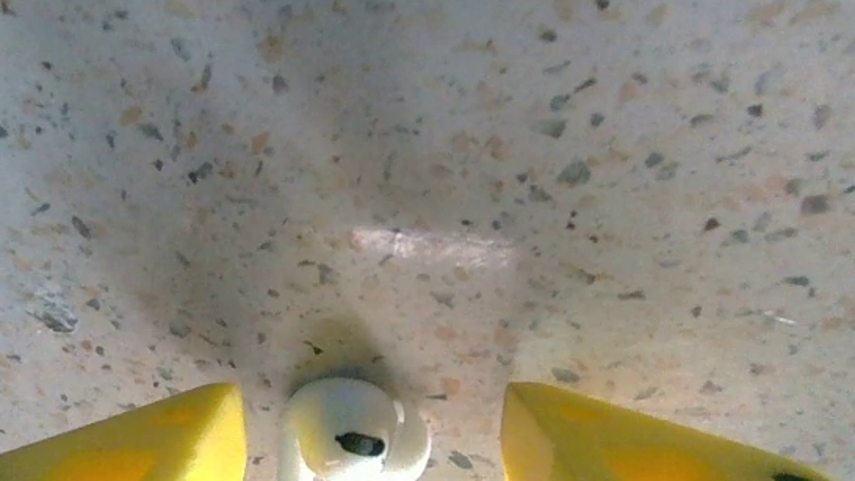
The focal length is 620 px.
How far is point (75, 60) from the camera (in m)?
0.08
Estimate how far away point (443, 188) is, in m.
0.08
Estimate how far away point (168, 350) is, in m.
0.10
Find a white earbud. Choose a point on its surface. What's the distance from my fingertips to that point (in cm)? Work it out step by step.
Where the fingertips would meet: pixel (373, 414), depth ≈ 9.3 cm
White earbud: pixel (349, 434), depth ≈ 8.4 cm
Forward = object depth − fingertip depth = 8.4 − 9.3 = -0.9 cm
Right of the fingertips ≈ -0.3 cm
Down from the fingertips ≈ 0.0 cm
Straight-line distance = √(forward² + right² + down²) = √((-0.9)² + (-0.3)² + 0.0²) = 0.9 cm
